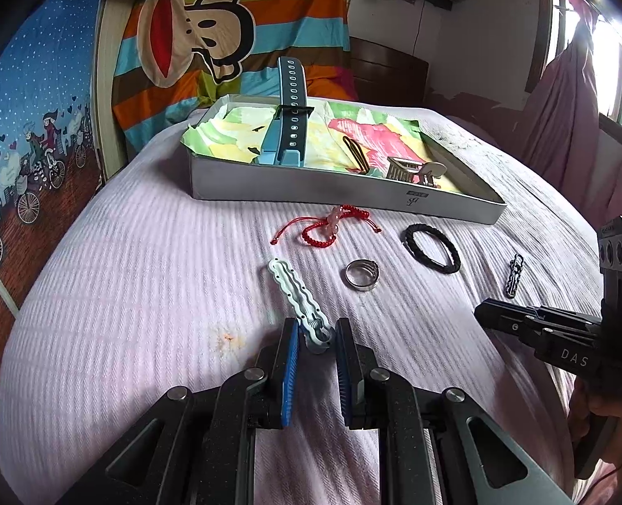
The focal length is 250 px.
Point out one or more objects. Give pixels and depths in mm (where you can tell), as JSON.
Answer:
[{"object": "bed", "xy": [120, 272], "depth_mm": 95}, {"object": "gold-brown hair tie", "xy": [356, 153]}, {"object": "teal watch", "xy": [290, 124], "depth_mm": 152}, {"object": "white wavy hair clip", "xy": [299, 297], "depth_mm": 122}, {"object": "tray", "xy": [338, 192], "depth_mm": 184}, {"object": "silver ring", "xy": [362, 274]}]

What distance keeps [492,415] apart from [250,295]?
14.5 cm

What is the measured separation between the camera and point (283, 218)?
0.17m

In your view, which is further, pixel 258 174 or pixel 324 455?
pixel 258 174

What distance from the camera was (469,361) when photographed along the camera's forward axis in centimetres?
11.2

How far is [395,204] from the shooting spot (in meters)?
0.20

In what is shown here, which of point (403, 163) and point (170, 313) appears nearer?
point (170, 313)

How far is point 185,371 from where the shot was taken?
78 mm

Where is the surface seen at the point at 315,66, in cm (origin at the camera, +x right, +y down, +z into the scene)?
(2.3, -100.3, 108.7)

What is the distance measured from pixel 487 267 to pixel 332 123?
291 millimetres

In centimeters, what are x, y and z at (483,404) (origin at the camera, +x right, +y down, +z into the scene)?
(9.1, 8.0, 9.2)

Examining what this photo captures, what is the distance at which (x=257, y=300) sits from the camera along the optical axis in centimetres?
11.5

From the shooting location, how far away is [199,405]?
6.3cm

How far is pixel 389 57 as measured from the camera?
1242 mm

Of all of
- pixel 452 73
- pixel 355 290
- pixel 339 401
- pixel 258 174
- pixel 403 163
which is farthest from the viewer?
pixel 452 73

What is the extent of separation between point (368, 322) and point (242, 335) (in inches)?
2.45

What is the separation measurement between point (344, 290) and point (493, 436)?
0.10 m

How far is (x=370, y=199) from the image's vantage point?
0.20 meters
